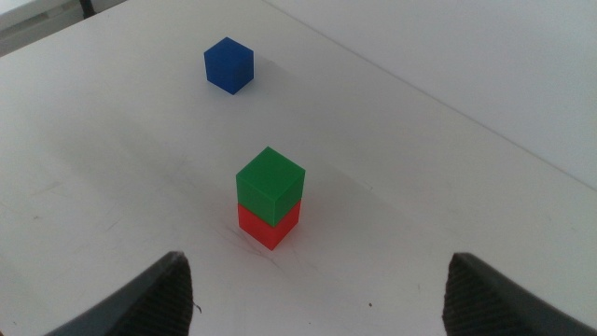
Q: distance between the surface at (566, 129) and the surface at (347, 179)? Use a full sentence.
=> The distance from the surface at (566, 129) to the surface at (347, 179) is 29.9 cm.
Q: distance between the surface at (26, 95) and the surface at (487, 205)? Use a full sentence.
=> The distance from the surface at (26, 95) to the surface at (487, 205) is 63.5 cm.
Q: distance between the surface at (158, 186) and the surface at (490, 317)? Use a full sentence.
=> The distance from the surface at (158, 186) to the surface at (490, 317) is 46.5 cm.
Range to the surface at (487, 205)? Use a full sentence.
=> The depth of the surface at (487, 205) is 54.1 cm.
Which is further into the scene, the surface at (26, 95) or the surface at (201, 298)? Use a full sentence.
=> Depth comparison of the surface at (26, 95) and the surface at (201, 298): the farther is the surface at (26, 95).
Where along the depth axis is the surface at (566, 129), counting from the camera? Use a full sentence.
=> The surface at (566, 129) is at a depth of 56.0 cm.
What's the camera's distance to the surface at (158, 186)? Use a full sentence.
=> Looking through the camera, the surface at (158, 186) is about 51.2 cm away.
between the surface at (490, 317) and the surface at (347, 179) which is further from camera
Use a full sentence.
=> Of the pair the surface at (490, 317) and the surface at (347, 179), the one farther out is the surface at (347, 179).
